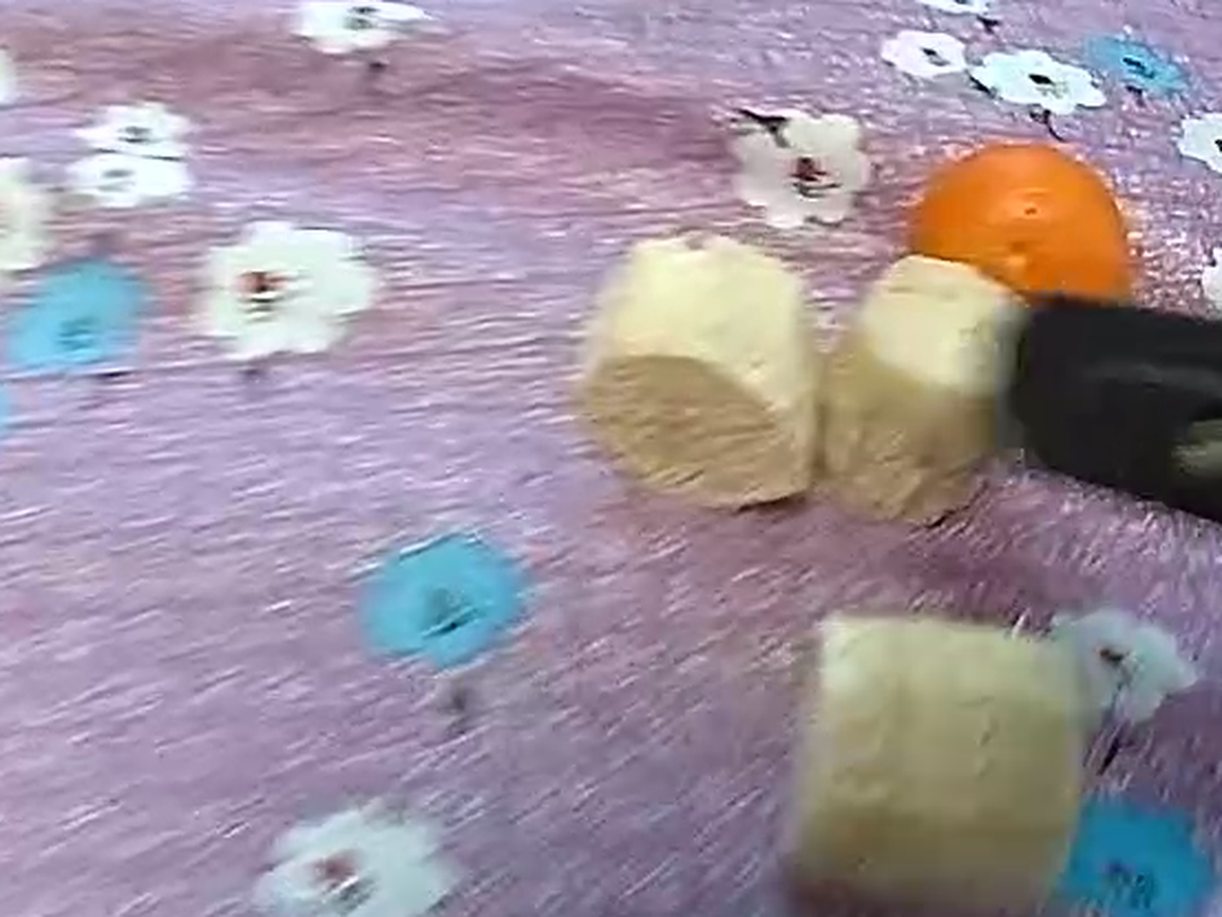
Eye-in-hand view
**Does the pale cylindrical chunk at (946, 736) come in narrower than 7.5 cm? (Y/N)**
Y

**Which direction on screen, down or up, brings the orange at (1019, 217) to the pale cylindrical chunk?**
Down

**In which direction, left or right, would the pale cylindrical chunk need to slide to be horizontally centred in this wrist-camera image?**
Left

